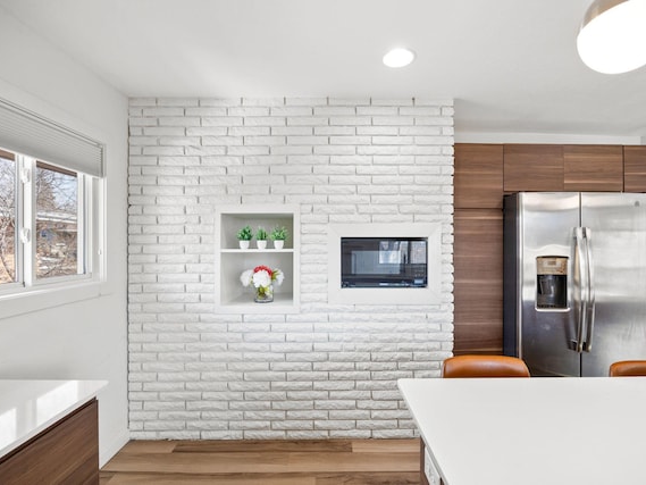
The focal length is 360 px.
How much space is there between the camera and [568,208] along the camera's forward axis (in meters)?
2.55

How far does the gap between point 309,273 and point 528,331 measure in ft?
5.44

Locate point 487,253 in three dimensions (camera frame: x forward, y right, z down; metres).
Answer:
(2.86, 1.35, 0.09)

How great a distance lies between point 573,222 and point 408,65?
1699mm

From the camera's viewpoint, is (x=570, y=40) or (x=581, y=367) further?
(x=581, y=367)

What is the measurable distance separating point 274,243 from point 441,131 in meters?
1.42

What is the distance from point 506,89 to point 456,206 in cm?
93

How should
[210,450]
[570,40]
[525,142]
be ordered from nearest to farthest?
1. [570,40]
2. [210,450]
3. [525,142]

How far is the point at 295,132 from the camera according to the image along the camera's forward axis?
2490 mm

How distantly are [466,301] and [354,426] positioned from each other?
1.29 meters

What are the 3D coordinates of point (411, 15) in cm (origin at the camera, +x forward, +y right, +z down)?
(157, 40, -101)

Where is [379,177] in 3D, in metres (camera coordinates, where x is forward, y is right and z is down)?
(2.47, 0.40, -0.45)

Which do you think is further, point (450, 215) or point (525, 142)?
point (525, 142)

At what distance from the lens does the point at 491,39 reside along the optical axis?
1734 mm

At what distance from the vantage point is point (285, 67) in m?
2.08

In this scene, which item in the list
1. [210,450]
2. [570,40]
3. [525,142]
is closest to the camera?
[570,40]

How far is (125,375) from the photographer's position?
2.50 metres

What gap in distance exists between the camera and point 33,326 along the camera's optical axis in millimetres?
1747

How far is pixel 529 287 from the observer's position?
8.36 ft

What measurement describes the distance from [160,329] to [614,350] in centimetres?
330

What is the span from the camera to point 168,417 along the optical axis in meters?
2.52

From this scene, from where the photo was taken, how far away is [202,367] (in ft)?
8.25
